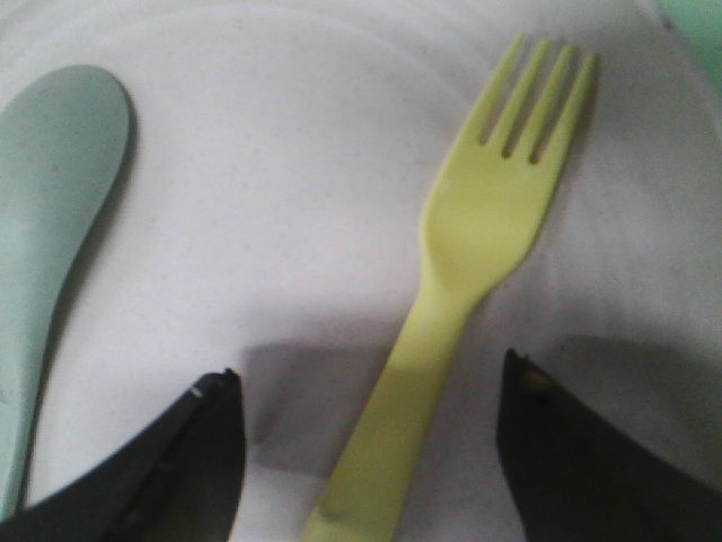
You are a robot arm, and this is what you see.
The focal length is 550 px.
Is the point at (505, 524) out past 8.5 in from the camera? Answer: no
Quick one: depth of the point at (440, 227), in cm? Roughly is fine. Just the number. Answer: 13
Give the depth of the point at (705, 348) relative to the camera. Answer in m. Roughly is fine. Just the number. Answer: 0.11
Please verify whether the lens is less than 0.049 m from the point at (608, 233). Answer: no
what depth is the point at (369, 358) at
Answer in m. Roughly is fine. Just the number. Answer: 0.13
